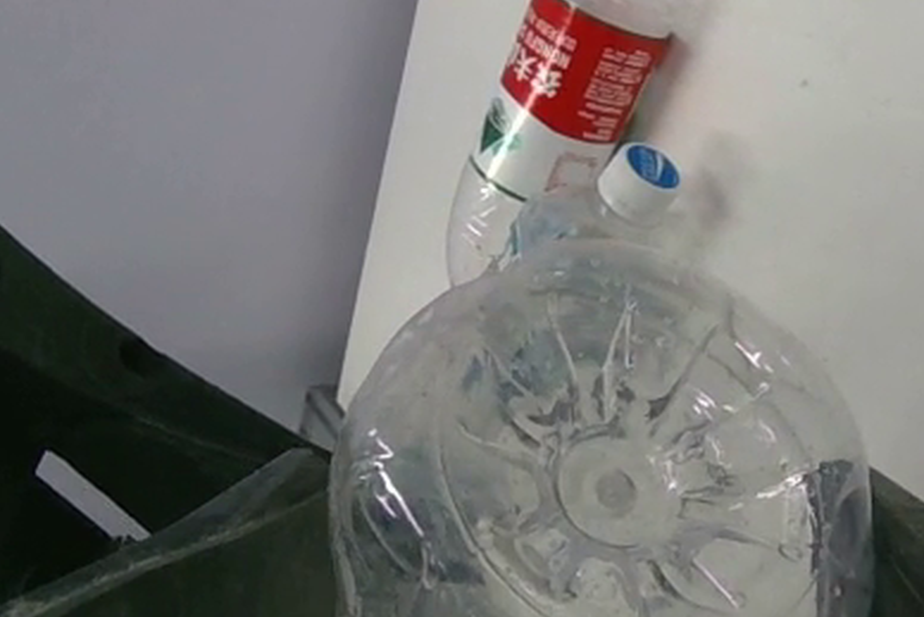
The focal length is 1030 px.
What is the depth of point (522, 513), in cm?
12.0
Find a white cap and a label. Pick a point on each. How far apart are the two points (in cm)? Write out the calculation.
White cap: pixel (637, 182), depth ≈ 41.1 cm
Label: pixel (579, 63), depth ≈ 44.5 cm
Gap in the image plane ≈ 6.2 cm
Depth gap = 44.5 − 41.1 = 3.4 cm
Straight-line distance = √(gap in the image plane² + depth gap²) = √(6.2² + 3.4²) = 7.1 cm
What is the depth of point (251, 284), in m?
0.781
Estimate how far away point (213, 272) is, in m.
0.765
